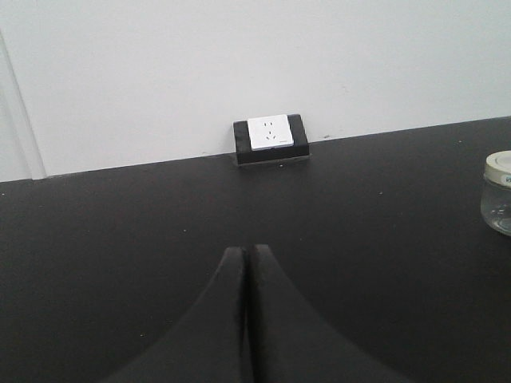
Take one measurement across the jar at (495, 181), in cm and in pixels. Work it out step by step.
Actual span ≈ 8.6 cm
Edges: (495, 153), (495, 229)
Span in pixels = 229 - 153 = 76 px
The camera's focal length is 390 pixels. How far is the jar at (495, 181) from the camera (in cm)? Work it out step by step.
Distance = focal length · actual span / span in pixels = 390 · 8.6 / 76 = 44.1 cm
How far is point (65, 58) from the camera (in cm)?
76.9
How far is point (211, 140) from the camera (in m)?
0.85
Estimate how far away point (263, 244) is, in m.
0.49
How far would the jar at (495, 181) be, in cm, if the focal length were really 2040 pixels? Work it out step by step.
Distance = focal length · actual span / span in pixels = 2040 · 8.6 / 76 = 230.8 cm
